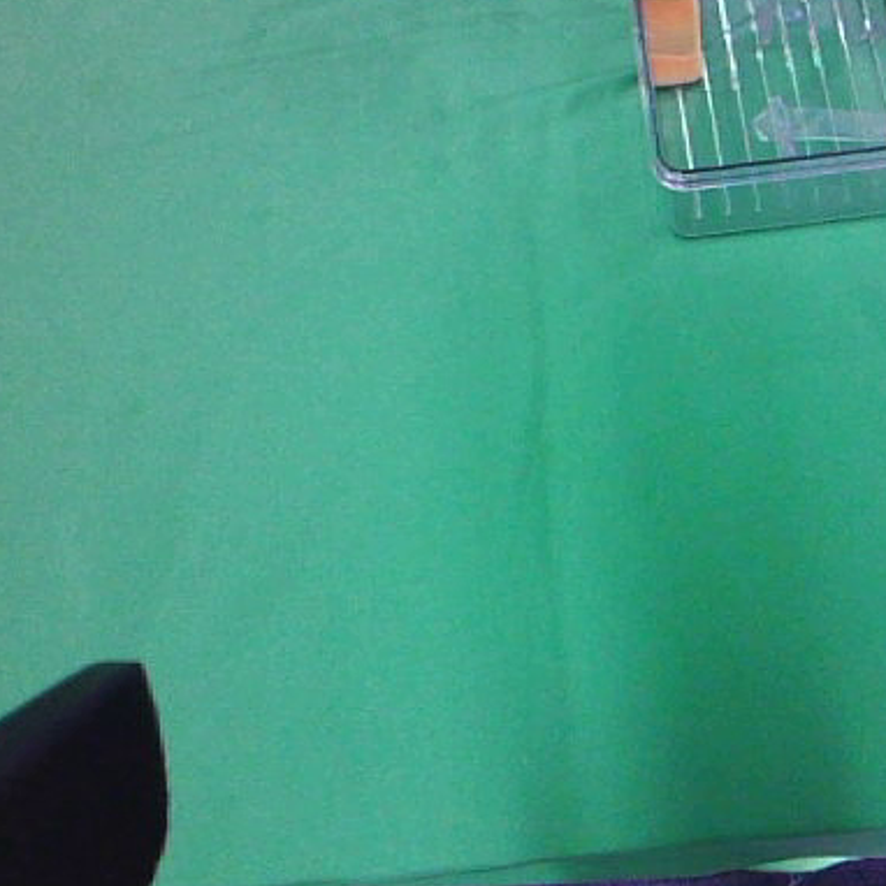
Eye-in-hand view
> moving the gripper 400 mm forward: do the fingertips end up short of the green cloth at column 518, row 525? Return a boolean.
False
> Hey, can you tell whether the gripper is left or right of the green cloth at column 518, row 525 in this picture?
right
